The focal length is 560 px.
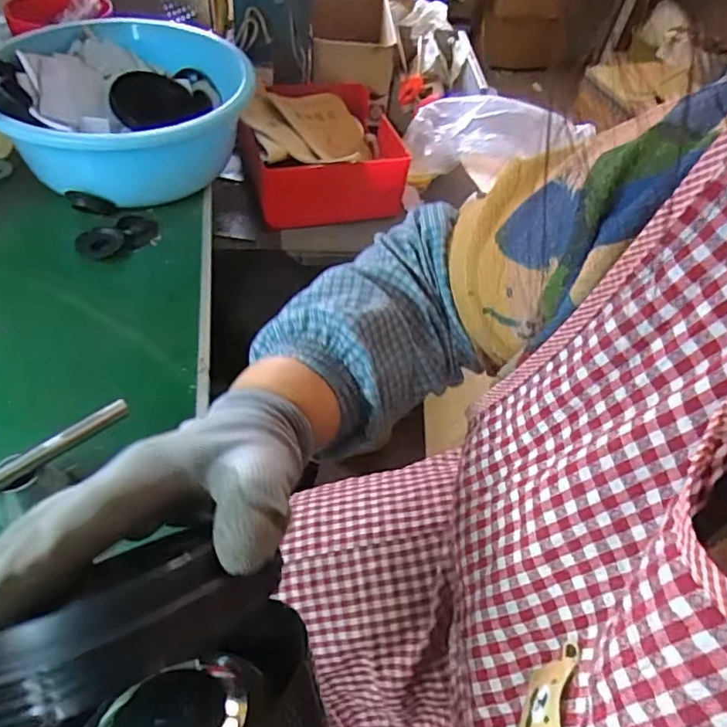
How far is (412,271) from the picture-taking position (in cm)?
36.7

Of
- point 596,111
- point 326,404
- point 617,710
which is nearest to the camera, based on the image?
point 617,710

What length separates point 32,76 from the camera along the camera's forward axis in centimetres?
77.5

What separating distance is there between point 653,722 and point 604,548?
74mm

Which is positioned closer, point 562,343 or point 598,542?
point 598,542

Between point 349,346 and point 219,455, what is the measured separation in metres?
0.106

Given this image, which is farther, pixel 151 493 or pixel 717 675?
pixel 151 493

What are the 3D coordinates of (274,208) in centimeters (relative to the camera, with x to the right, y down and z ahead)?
(-14.9, -26.1, 93.3)

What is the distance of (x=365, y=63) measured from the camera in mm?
1092

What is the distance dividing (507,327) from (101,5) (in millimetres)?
1083

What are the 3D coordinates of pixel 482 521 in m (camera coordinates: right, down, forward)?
(0.062, 0.082, 0.297)

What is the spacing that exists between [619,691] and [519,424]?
131 millimetres

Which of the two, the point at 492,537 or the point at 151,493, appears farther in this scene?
the point at 492,537

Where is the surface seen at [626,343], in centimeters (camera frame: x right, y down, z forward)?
(11.2, -0.9, 24.2)

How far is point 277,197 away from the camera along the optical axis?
0.914m

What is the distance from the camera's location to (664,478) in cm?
22.2

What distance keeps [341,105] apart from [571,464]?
3.343ft

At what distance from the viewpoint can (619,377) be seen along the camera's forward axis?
245mm

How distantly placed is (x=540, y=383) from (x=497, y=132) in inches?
36.74

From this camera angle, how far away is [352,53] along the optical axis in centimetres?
105.1

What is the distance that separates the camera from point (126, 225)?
75.1 cm

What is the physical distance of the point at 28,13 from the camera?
990 millimetres

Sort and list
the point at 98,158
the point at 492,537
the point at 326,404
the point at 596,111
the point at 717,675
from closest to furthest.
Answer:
the point at 717,675, the point at 492,537, the point at 326,404, the point at 98,158, the point at 596,111
